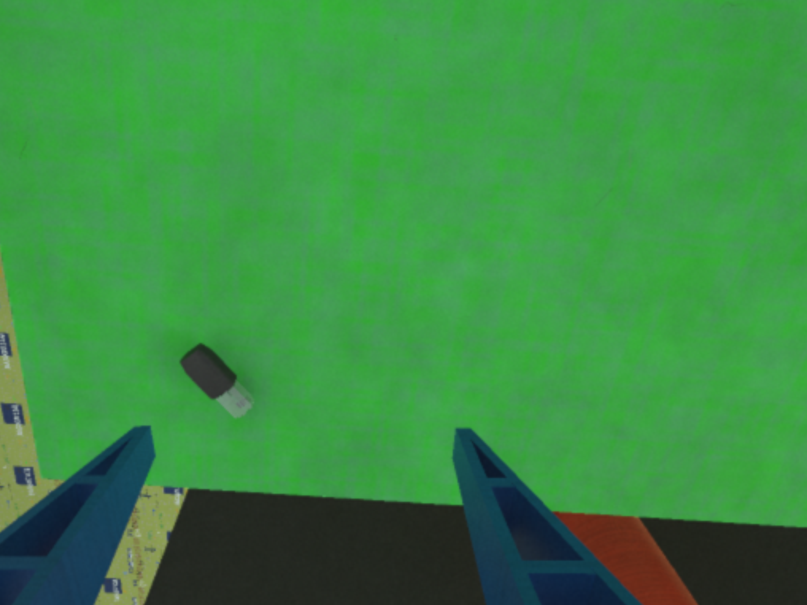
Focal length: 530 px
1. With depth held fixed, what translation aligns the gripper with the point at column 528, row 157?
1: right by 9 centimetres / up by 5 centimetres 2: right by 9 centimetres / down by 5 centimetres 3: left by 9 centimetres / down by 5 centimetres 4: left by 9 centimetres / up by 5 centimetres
1
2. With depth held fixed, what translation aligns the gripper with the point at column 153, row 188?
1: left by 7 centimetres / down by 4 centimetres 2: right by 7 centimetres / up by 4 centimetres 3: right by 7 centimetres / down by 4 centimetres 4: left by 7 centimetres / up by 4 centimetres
4
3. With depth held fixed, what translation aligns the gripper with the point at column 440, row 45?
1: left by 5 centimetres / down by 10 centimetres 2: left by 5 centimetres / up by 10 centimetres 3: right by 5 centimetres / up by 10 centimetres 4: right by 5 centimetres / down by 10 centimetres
3
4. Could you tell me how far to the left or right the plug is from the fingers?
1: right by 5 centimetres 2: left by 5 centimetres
2
